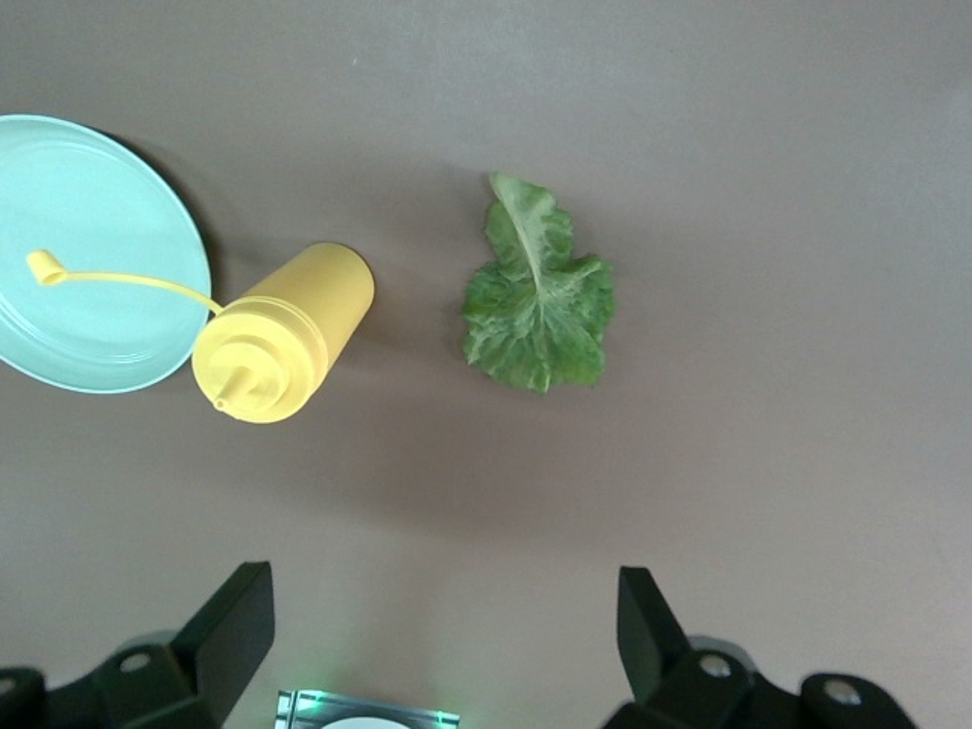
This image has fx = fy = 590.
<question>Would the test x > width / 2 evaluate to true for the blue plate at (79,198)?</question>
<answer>No</answer>
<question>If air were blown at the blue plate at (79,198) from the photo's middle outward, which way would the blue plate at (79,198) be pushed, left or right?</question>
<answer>Left</answer>
